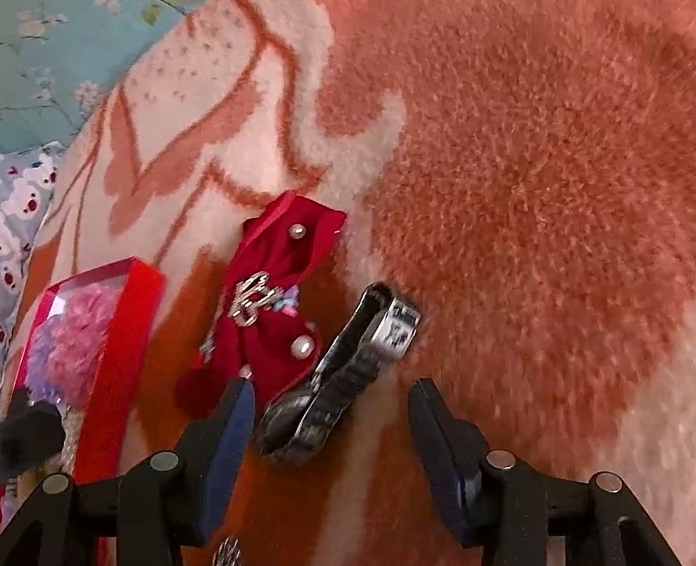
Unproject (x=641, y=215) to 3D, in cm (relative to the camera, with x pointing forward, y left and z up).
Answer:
(9.2, -9.0, 2.1)

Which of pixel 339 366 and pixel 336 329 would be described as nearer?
pixel 339 366

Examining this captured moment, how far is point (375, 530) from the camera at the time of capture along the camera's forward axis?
4.06 inches

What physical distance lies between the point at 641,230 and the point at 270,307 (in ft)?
0.47

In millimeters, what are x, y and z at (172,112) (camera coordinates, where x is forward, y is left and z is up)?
(328, 172, 170)

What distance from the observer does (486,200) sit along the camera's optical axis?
0.14 meters

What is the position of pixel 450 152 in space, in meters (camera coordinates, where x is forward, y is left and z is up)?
(0.158, -0.045, 0.056)

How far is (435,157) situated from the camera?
0.16 metres

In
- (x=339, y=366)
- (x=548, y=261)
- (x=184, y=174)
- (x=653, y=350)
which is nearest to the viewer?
(x=653, y=350)

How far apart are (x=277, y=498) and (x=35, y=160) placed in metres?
0.66

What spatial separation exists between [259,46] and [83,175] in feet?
1.00

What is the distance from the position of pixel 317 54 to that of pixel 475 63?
0.453ft

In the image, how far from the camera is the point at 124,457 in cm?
18.2

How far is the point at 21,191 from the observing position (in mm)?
438

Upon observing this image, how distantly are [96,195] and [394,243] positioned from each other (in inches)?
14.97

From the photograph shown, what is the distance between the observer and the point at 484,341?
0.11 m

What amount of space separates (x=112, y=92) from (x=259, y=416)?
1.509 feet

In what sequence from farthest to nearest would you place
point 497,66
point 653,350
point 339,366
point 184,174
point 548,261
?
point 184,174 > point 497,66 > point 339,366 > point 548,261 > point 653,350

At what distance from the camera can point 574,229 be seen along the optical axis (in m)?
0.11

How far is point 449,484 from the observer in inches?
2.96

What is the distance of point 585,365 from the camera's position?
88mm

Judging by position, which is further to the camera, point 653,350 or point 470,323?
point 470,323

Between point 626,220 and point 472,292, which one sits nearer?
point 626,220
